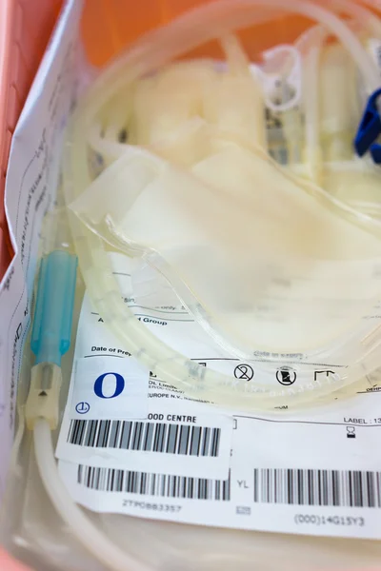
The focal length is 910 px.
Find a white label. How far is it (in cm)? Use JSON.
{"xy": [136, 411], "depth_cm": 26.1}
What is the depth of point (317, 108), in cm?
32.5
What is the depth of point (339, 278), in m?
0.284
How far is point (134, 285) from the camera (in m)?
0.281
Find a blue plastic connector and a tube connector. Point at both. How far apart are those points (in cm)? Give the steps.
Blue plastic connector: pixel (54, 306), depth ≈ 27.4 cm
Tube connector: pixel (44, 395), depth ≈ 26.0 cm
Gap in the image plane ≈ 2.5 cm
Depth gap = 27.4 - 26.0 = 1.4 cm
Straight-line distance = √(gap in the image plane² + depth gap²) = √(2.5² + 1.4²) = 2.9 cm
